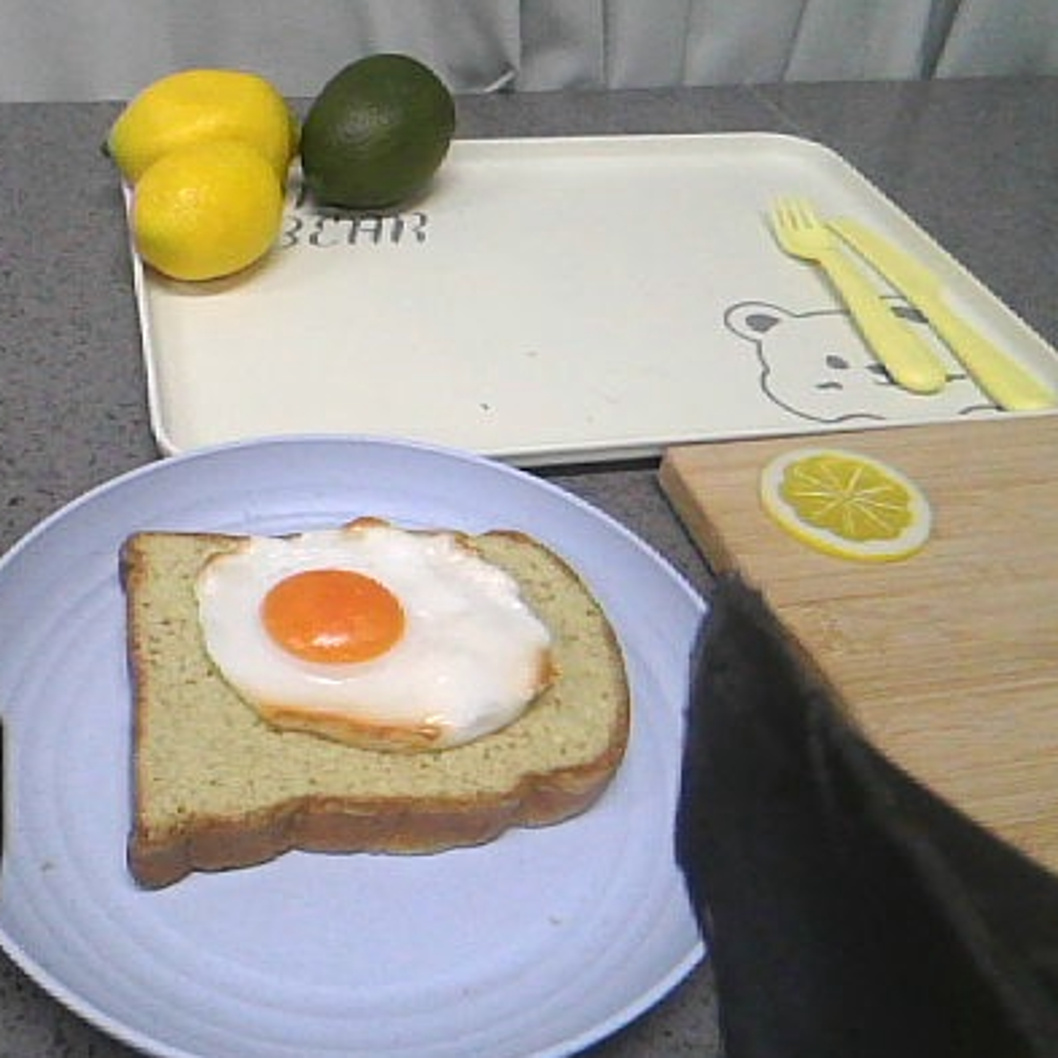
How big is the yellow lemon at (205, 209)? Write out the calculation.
Actual size ~ 6.3 cm
Edges: (133, 209), (281, 209)
Size in pixels = 281 - 133 = 148 px
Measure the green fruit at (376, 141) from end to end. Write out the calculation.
Actual size ~ 7.1 cm
Edges: (376, 55), (376, 208)
Size in pixels = 208 - 55 = 153 px
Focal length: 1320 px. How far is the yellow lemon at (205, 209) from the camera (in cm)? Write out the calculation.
Distance = focal length * actual size / size in pixels = 1320 * 6.3 / 148 = 56.2 cm
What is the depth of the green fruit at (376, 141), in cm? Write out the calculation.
Distance = focal length * actual size / size in pixels = 1320 * 7.1 / 153 = 61.3 cm
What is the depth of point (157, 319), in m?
0.55
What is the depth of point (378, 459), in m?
0.45
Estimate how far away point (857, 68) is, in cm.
83.9
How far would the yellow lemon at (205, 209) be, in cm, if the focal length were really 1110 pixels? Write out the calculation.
Distance = focal length * actual size / size in pixels = 1110 * 6.3 / 148 = 47.2 cm
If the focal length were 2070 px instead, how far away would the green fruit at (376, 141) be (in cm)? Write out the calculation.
Distance = focal length * actual size / size in pixels = 2070 * 7.1 / 153 = 96.1 cm
